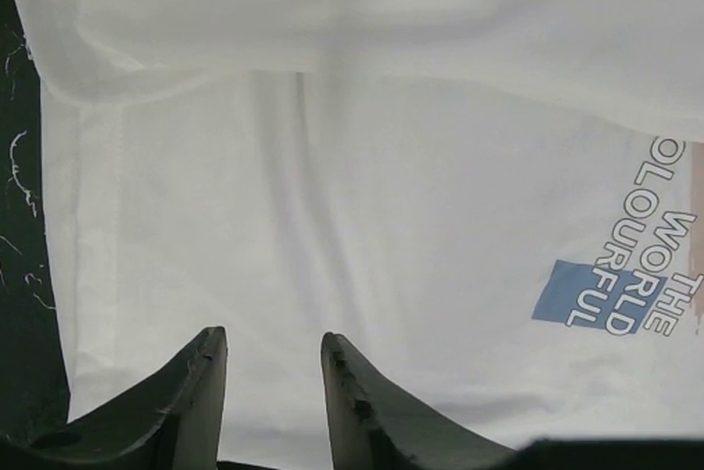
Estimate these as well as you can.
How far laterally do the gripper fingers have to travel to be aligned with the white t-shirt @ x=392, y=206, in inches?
Right by 1.9 inches
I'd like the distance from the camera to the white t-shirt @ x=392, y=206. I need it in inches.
Approx. 9.1 inches
